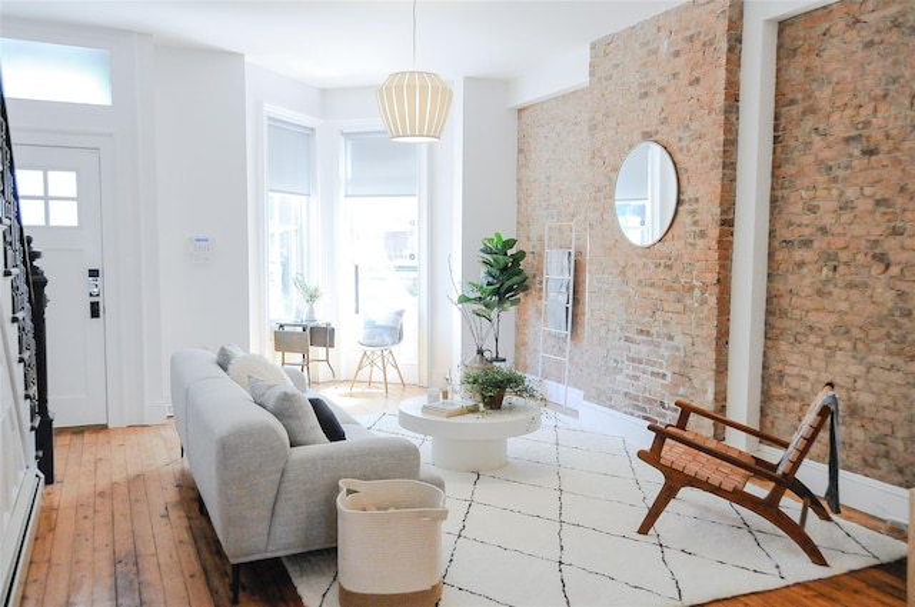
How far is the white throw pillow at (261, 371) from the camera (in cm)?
372.3
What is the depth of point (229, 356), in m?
3.891
